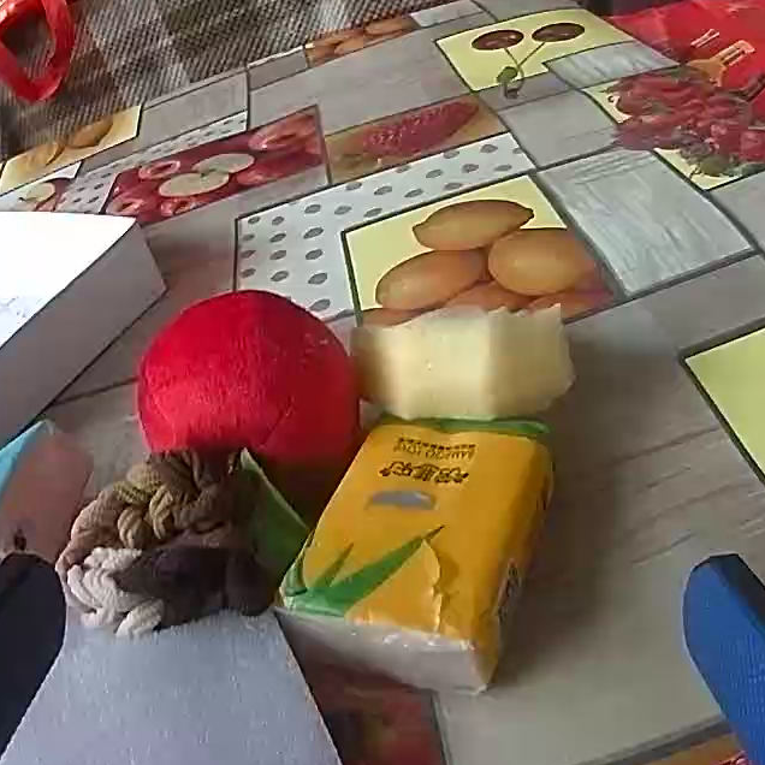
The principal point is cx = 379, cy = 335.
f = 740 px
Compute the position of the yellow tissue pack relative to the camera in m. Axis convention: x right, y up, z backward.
(0.007, -0.053, -0.163)
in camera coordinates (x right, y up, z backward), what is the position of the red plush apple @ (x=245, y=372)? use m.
(-0.034, -0.008, -0.198)
